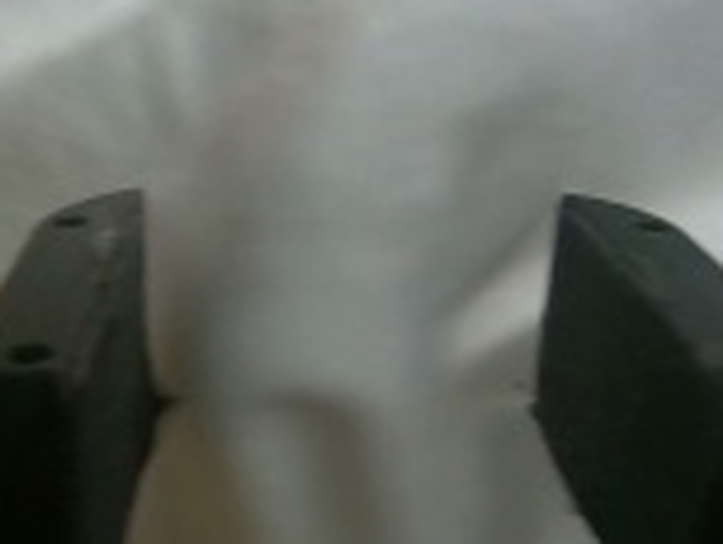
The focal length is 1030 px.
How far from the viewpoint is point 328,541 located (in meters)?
0.136

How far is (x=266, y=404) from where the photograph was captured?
5.42 inches

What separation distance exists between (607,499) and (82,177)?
119 millimetres

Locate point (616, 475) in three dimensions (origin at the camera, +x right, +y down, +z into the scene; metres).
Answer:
(0.022, 0.017, 0.092)

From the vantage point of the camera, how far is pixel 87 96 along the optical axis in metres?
0.187

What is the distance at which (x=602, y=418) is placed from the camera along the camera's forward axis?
95 millimetres

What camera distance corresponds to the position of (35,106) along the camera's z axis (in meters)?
0.185

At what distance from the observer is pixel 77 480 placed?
74mm

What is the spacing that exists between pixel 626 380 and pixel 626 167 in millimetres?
99

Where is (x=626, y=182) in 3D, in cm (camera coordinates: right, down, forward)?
(4.5, -1.6, 18.3)

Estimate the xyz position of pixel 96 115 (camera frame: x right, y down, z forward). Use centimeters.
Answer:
(-4.9, -2.9, 18.6)

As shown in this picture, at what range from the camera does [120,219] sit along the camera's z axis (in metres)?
0.100

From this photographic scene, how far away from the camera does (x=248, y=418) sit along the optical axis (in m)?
0.137

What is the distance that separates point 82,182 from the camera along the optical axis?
0.181 metres
